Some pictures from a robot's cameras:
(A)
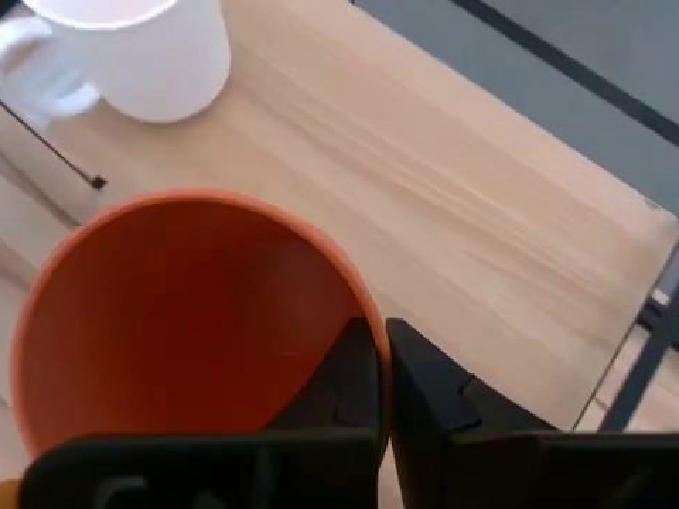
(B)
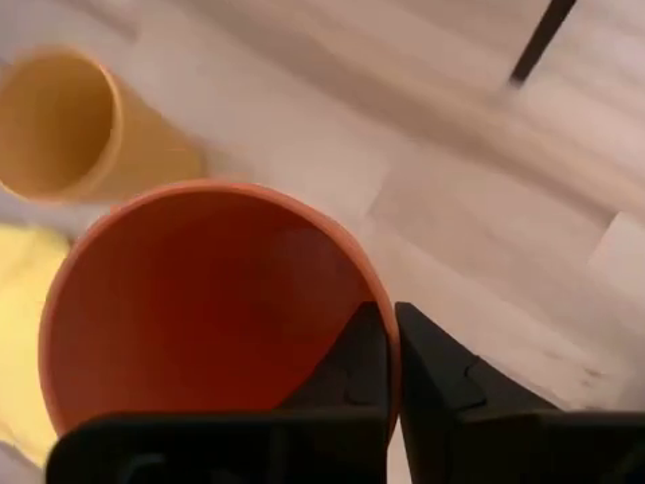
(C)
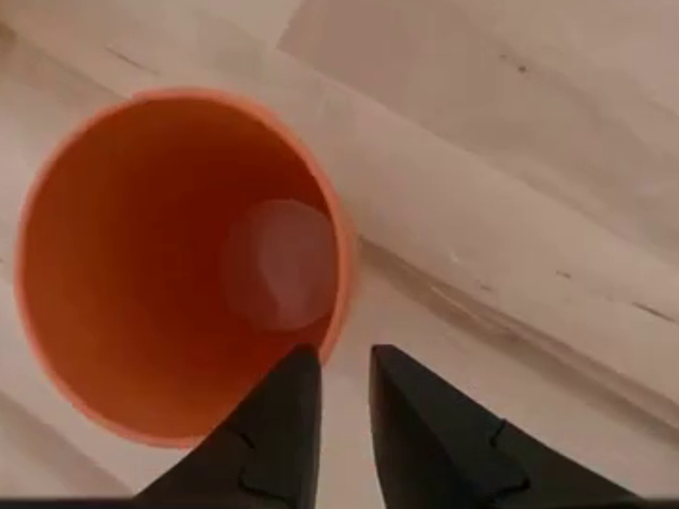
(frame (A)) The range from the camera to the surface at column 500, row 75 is 61.7 inches.
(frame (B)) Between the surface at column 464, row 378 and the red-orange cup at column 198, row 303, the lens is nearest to the surface at column 464, row 378.
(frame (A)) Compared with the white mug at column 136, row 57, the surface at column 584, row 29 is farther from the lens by 56.6 inches.
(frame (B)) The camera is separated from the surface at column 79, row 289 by 4.3 inches.
